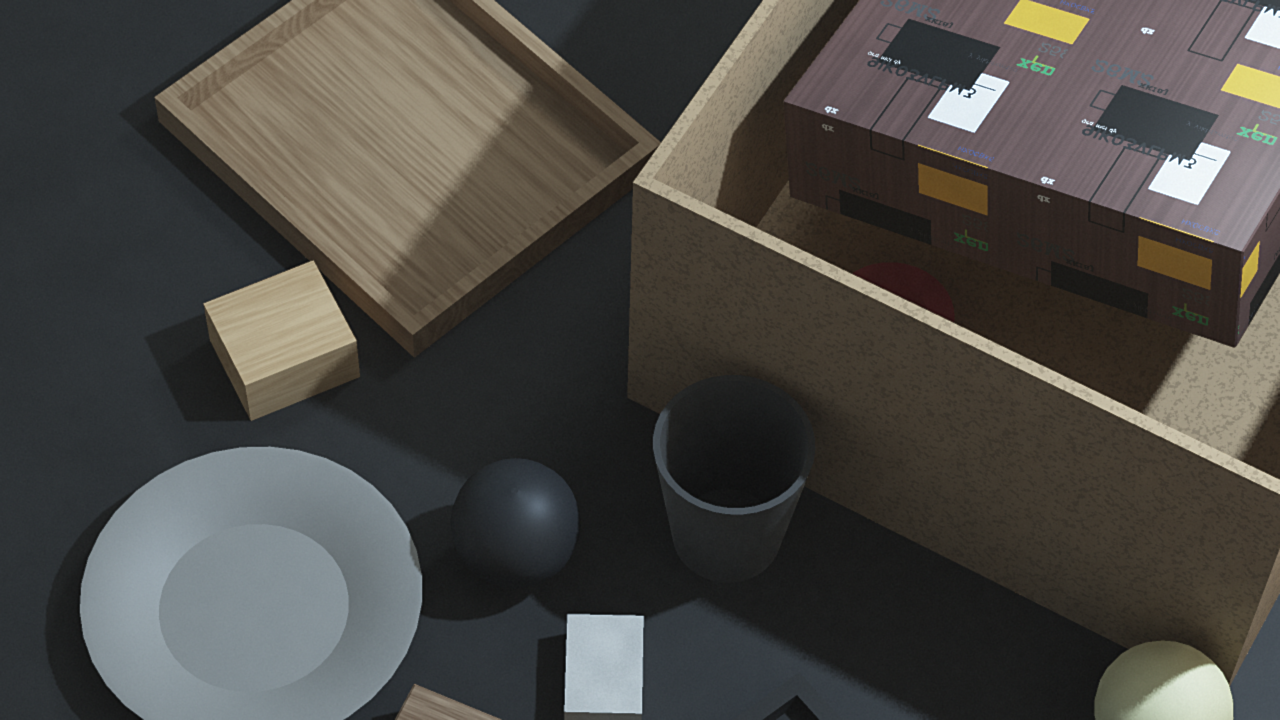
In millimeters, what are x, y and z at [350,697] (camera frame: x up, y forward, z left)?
(-144, 1401, 124)

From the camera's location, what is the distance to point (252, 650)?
56.08 inches

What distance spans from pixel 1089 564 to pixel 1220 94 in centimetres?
20.8

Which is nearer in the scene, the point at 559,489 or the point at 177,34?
the point at 559,489

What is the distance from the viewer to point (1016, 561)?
143.0 cm

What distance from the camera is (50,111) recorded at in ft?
5.191

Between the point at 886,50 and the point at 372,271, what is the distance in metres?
0.271

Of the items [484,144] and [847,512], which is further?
[484,144]

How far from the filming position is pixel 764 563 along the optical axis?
1.445 m

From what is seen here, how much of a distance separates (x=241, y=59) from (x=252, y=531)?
0.256m

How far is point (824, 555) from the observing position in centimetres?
145.9

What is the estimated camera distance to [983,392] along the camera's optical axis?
1.340m

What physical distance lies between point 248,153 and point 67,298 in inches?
4.49

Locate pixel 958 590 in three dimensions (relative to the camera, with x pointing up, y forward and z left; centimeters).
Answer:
(-10.2, 145.1, -14.1)

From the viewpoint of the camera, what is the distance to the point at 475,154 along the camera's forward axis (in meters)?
1.569

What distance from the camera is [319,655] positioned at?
142.4 cm

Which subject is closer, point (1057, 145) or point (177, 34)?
point (1057, 145)
